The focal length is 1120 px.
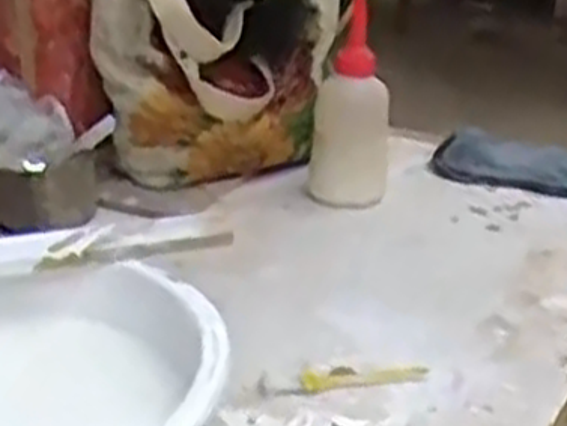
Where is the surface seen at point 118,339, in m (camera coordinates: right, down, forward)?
(-0.088, 0.067, 0.593)

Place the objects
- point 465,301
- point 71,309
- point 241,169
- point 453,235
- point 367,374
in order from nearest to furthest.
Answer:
point 71,309 → point 367,374 → point 465,301 → point 453,235 → point 241,169

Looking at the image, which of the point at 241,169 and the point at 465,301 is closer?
the point at 465,301

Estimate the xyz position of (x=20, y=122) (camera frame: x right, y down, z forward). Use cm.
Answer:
(-19.4, -6.6, 83.5)

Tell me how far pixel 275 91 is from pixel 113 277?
1.212 ft

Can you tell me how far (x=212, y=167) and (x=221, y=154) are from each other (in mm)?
13

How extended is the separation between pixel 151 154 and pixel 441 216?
0.233 meters

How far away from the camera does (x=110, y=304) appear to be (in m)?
0.593

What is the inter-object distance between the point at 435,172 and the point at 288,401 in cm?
39.2

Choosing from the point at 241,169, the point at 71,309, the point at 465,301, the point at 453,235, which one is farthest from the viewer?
the point at 241,169

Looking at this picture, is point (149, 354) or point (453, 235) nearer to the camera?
point (149, 354)

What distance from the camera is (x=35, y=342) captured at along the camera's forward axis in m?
0.588

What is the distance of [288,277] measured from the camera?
0.765 meters

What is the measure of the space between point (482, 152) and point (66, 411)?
506 millimetres

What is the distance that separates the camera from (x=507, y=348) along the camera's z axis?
2.277 ft

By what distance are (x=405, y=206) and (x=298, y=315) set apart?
21.1cm

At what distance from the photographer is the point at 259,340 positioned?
2.312 feet

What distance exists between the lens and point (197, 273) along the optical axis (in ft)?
2.464

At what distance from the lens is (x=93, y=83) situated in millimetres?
878

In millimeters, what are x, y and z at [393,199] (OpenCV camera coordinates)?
(89, -11, 913)

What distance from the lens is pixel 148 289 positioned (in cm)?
59.2

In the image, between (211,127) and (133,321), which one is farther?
(211,127)

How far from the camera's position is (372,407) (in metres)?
0.631
